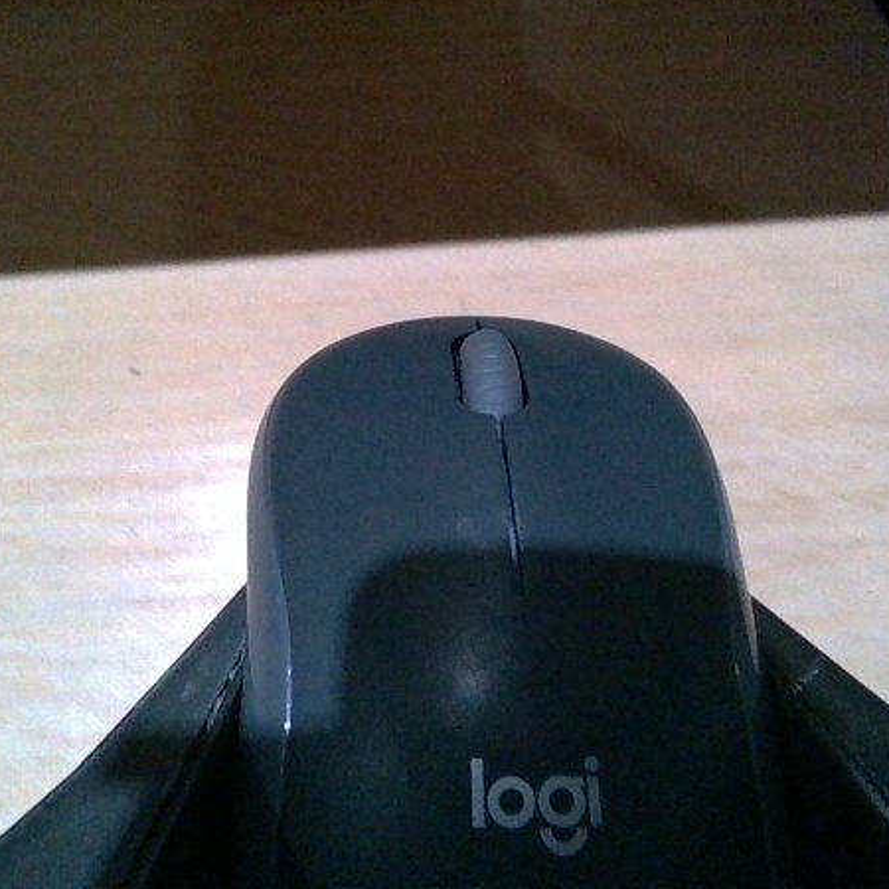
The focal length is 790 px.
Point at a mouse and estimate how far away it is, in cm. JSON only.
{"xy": [502, 690], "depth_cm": 7.1}
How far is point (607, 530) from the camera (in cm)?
8.2
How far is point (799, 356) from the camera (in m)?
0.14
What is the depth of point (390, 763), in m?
0.07
